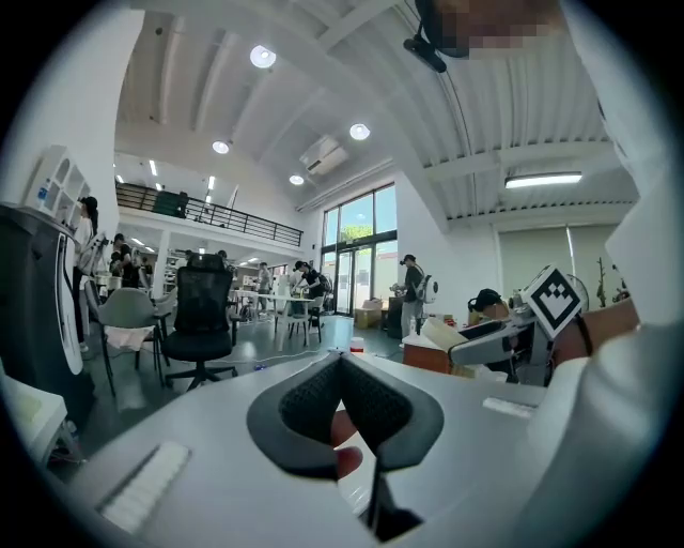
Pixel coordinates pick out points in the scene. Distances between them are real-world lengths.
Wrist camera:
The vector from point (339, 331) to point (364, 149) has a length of 5.40m.
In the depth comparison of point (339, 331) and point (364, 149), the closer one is point (339, 331).
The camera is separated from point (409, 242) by 3.95m.
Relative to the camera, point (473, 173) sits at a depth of 1.73m.
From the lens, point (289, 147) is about 4.67m away.
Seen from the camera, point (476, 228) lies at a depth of 2.92m.
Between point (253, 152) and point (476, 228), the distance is 7.42m.
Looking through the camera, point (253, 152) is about 4.76m away.
